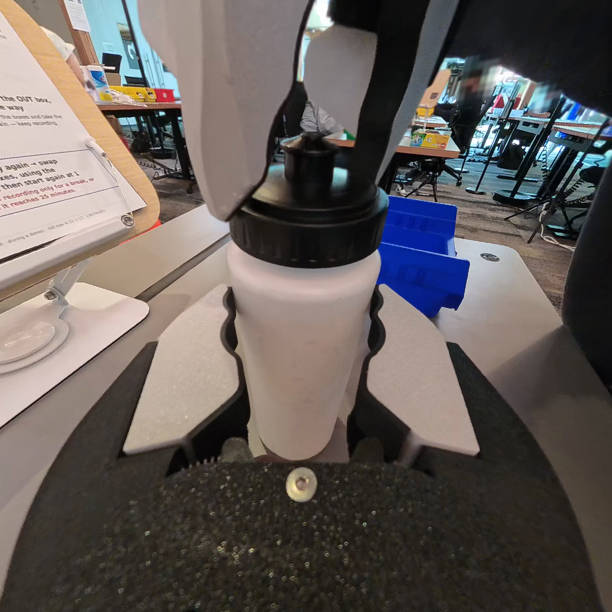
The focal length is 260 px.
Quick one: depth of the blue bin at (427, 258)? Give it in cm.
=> About 31.0 centimetres.
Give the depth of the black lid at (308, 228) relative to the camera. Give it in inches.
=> Close to 3.3 inches.
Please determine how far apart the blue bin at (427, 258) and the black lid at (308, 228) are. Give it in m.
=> 0.271 metres
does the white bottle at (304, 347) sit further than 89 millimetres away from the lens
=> Yes.
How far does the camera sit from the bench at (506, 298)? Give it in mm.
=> About 415 millimetres from the camera.
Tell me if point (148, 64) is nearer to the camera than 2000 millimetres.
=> No.
